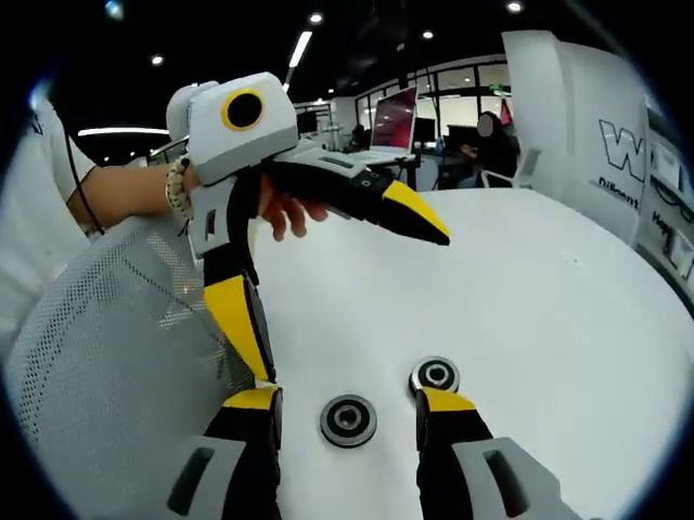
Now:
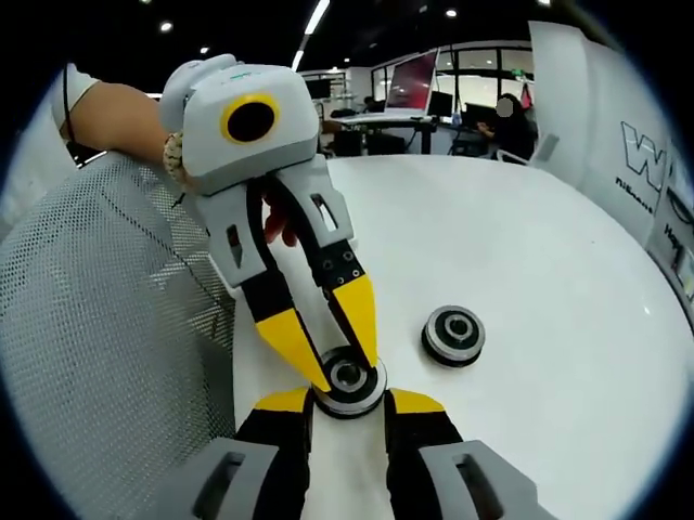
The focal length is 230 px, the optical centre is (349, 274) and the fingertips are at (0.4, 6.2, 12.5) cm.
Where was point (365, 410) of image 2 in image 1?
[362, 441]
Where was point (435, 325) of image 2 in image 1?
[418, 374]
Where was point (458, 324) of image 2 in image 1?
[436, 372]
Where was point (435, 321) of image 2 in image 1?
[418, 370]
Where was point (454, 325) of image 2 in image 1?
[434, 373]
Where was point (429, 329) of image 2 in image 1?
[414, 377]
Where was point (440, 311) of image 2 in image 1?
[423, 362]
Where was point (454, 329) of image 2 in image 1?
[434, 377]
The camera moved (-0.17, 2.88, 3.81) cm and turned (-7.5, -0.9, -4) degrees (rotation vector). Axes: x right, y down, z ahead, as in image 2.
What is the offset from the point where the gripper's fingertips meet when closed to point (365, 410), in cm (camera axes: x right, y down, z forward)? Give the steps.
Match in image 1: (362, 441)
Lens distortion: too large to triangulate
Depth by eye ≈ 10.6 cm
Right of the camera ≈ 0.8 cm
Down from the camera ≈ 7.2 cm
Offset = (right, down, depth) - fingertips = (0.8, 7.2, 10.6) - (0.4, 6.2, 12.5) = (0.4, 1.0, -1.9) cm
Between the fingers? yes
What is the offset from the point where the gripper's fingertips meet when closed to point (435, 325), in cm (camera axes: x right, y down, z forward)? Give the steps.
Match in image 1: (418, 374)
Lens distortion: small
Corrected for the turn = (418, 374) rotated by (7.5, 0.9, 4) degrees = (413, 345)
Shift in x = 413 - 435 = -22 px
Pixels from centre = 413 - 349 = 64 px
Depth = (focal length × move right - pixels from centre × move ahead) / shift = (230 × (-0.17) - 64 × 3.81) / (-22) = (-39.1 - 243.84) / (-22) = -282.94 / (-22) = 12.9 cm
Right of the camera ≈ 5.2 cm
Down from the camera ≈ 3.1 cm
Offset = (right, down, depth) - fingertips = (5.2, 3.1, 12.9) - (0.4, 6.2, 12.5) = (4.8, -3.1, 0.4) cm
Between the fingers? no
